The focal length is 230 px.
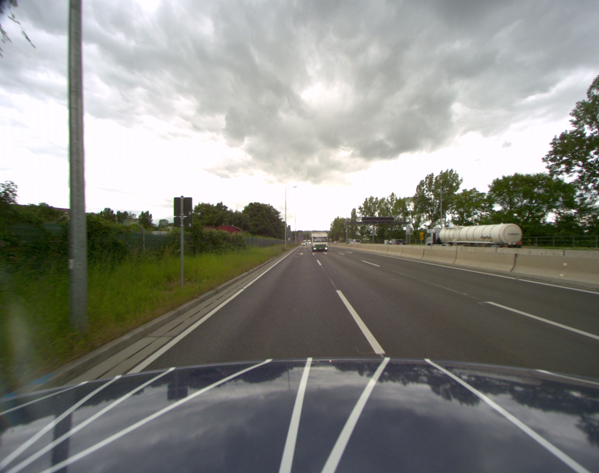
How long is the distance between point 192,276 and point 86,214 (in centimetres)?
415

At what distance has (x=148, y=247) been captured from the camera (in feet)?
34.7

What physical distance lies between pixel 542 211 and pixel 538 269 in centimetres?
3585

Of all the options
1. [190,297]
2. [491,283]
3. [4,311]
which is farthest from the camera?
[491,283]

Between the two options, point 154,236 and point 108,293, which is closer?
point 108,293

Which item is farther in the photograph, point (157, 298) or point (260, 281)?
point (260, 281)

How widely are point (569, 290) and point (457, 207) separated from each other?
44858 millimetres

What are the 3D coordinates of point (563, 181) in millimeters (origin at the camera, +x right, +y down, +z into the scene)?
(36903, -7595, 30404)

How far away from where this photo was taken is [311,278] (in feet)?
32.6

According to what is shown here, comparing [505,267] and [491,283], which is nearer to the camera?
[491,283]

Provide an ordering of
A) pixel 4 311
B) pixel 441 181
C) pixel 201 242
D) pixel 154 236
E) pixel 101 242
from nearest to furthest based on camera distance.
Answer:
pixel 4 311
pixel 101 242
pixel 154 236
pixel 201 242
pixel 441 181

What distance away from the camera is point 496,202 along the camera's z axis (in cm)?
3361

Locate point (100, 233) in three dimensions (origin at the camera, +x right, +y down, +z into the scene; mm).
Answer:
(-7229, -88, 8738)

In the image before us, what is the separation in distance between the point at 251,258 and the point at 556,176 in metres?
36.4

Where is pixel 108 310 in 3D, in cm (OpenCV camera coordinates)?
(-337, 131, 418)

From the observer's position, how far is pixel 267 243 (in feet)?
139

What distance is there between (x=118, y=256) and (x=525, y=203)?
4985cm

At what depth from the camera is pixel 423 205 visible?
52693mm

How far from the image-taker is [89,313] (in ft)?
11.8

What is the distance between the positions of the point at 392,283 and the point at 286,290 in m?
3.88

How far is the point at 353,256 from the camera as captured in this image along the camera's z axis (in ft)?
68.2

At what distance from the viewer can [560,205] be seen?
28376mm

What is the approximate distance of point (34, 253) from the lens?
22.2 ft
